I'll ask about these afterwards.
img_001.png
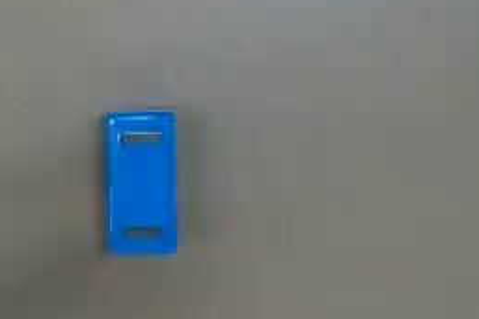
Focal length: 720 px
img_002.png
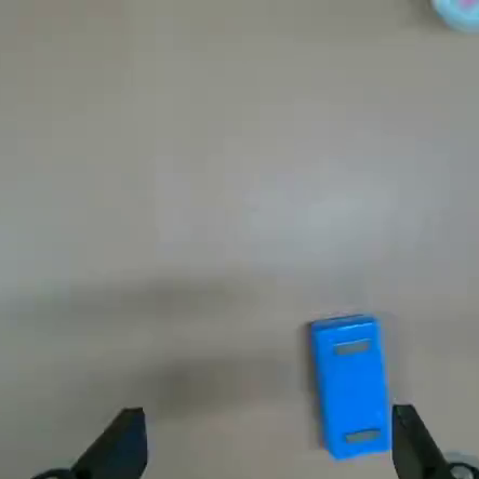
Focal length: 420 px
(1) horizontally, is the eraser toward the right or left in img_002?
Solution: right
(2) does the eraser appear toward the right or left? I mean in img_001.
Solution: left
